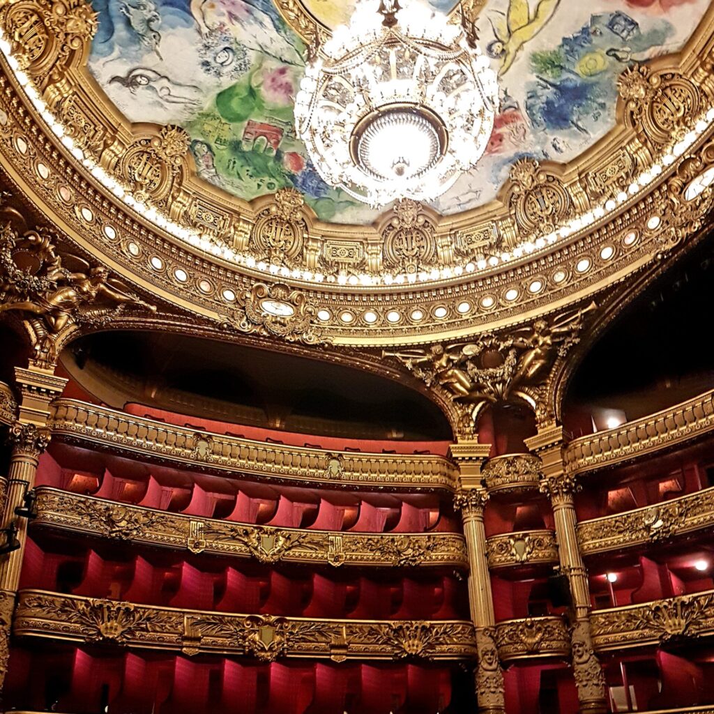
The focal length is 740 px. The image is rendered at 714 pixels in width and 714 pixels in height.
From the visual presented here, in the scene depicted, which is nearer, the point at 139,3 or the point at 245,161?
the point at 139,3

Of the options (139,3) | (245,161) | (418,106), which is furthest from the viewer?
(245,161)

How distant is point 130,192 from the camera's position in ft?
47.9

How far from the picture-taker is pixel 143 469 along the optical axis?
1446cm

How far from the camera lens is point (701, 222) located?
12.5 meters

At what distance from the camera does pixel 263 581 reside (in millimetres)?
14688

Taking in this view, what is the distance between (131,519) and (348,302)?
667 cm

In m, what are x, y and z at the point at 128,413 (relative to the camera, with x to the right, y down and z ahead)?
(-4.43, 1.09, 14.28)

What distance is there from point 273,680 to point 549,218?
35.1 ft

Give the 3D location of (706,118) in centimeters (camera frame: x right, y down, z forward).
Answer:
(612, -418, 1288)

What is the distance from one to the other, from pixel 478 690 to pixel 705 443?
6108mm

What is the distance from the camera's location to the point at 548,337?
1535 centimetres

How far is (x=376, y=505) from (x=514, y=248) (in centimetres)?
639

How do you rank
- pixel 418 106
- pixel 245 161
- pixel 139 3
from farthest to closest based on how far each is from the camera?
pixel 245 161 > pixel 139 3 > pixel 418 106

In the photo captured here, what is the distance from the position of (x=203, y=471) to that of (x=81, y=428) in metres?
2.60

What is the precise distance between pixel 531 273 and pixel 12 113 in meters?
10.3

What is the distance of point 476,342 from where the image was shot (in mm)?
15961

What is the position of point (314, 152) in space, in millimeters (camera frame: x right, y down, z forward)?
(-638, -3095, 11125)

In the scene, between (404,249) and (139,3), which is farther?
(404,249)

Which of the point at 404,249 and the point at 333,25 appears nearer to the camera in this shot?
the point at 333,25

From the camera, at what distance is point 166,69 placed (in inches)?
547

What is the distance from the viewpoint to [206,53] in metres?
13.9

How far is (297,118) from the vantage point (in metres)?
11.1
